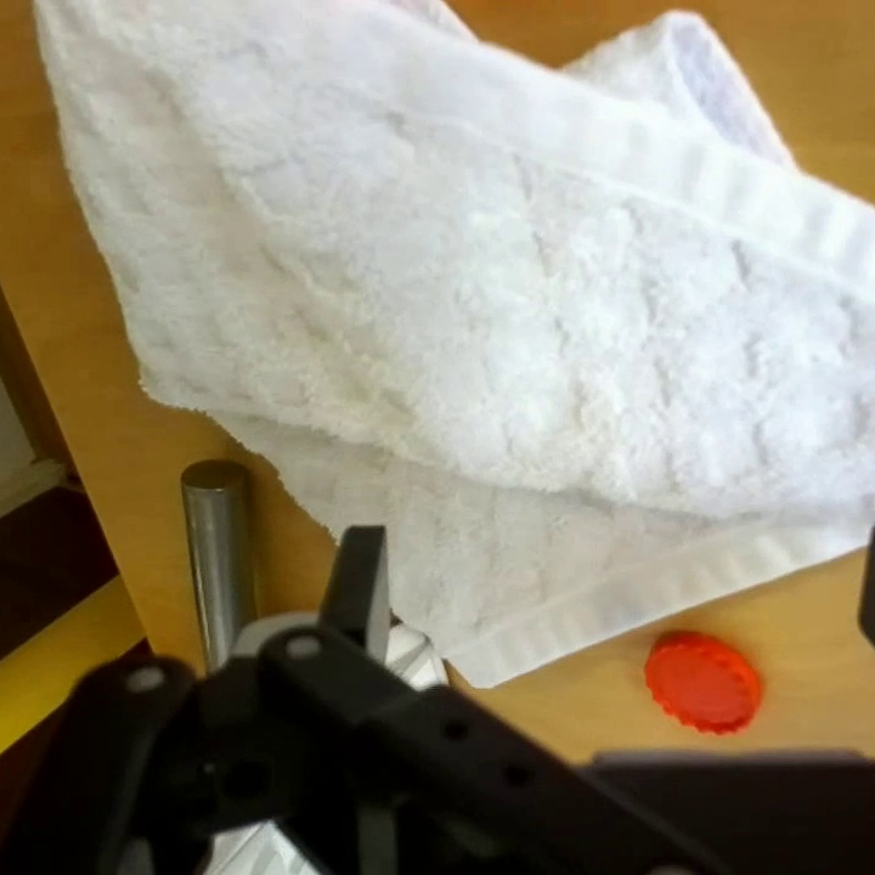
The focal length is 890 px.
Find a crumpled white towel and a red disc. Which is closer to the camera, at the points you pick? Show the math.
Crumpled white towel: pixel (531, 305), depth: about 17.5 cm
Red disc: pixel (704, 683), depth: about 24.8 cm
Depths: 17.5 < 24.8
Closer: crumpled white towel
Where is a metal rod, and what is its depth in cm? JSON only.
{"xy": [218, 554], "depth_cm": 31.8}
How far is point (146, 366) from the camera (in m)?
0.236
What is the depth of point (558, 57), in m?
0.185
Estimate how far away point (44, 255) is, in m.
0.315
